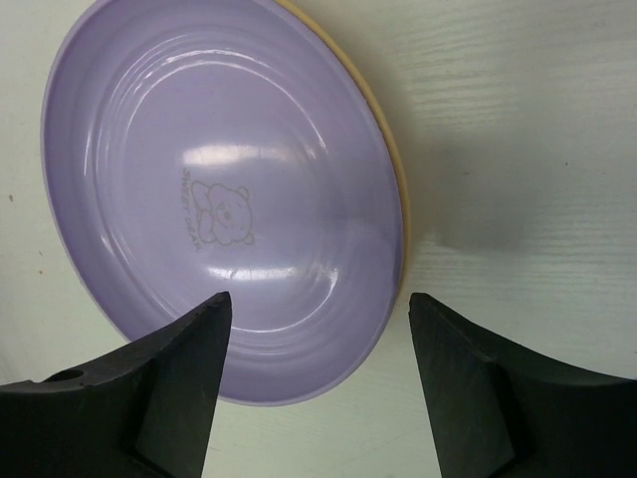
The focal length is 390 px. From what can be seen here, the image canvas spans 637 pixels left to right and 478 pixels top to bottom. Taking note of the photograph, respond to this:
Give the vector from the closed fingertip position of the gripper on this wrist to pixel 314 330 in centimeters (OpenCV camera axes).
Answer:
(-0.3, 2.0, 4.3)

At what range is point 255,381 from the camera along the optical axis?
0.688 feet

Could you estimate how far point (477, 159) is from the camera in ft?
0.498

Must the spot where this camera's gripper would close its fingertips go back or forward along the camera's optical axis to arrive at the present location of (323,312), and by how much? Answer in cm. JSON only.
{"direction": "forward", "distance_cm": 3.9}

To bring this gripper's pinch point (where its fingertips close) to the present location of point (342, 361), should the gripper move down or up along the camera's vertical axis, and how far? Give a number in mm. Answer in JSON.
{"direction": "down", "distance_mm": 31}

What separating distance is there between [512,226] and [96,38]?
0.200 meters

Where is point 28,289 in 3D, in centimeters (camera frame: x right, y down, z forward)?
(-25.5, 4.1, 33.5)

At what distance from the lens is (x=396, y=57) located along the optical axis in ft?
0.493

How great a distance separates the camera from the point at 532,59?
0.437 feet

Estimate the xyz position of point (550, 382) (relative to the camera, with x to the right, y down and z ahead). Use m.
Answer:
(0.036, 0.022, 0.061)

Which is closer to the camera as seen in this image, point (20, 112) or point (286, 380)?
point (286, 380)

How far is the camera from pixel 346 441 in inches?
9.48

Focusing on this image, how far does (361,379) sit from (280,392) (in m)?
0.047

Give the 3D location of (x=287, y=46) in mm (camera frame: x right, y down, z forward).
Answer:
(-14, -78, 155)

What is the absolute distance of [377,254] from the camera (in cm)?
16.6

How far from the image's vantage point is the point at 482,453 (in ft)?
0.273

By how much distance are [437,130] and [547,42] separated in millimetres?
45

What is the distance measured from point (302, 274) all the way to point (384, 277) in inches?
1.73

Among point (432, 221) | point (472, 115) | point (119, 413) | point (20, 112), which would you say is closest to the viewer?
point (119, 413)

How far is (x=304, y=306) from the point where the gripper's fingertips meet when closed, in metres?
0.047

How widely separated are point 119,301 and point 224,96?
13.8 cm

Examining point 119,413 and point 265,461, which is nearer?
point 119,413

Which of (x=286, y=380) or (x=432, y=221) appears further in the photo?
(x=286, y=380)

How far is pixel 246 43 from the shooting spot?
16.4cm

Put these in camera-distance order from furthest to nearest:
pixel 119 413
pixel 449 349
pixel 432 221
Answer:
pixel 432 221 → pixel 449 349 → pixel 119 413

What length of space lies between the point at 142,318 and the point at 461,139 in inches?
7.89

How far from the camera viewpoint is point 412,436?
0.715 feet
